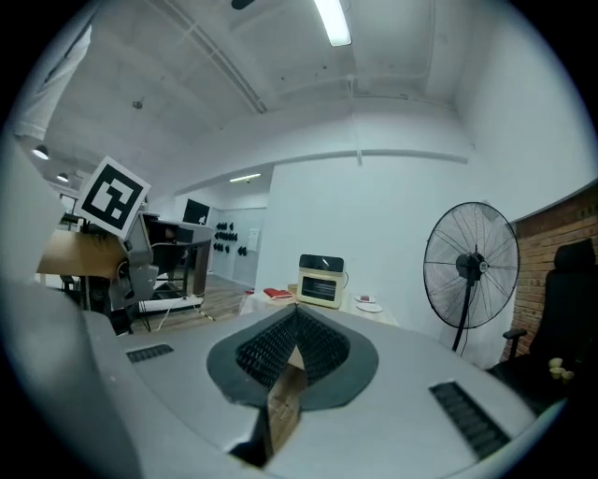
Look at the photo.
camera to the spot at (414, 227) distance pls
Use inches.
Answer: 39
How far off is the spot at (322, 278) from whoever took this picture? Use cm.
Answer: 74
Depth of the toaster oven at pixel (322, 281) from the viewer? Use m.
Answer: 0.74
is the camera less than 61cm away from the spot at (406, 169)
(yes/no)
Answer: no
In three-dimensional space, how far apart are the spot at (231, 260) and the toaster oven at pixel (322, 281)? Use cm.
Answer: 418
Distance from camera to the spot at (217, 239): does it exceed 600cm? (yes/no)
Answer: no
